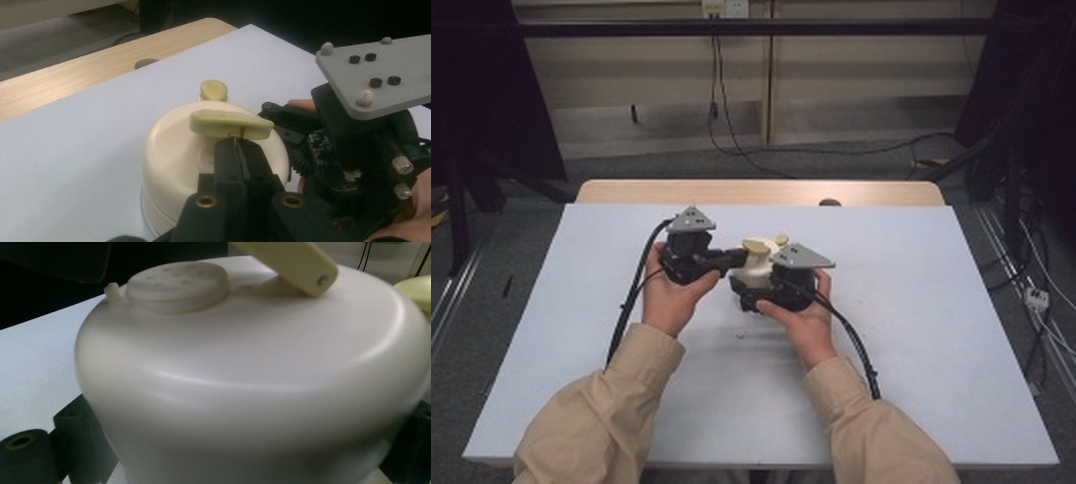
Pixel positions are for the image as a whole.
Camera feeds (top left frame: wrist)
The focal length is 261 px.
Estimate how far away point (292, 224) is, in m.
0.062
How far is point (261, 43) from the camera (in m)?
0.479
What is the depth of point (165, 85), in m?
0.351
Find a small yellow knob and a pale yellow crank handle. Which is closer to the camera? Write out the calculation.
Small yellow knob: at (214, 90), depth ~ 17.2 cm
Pale yellow crank handle: at (231, 122), depth ~ 9.6 cm
Comparison: 9.6 < 17.2
Closer to the camera: pale yellow crank handle
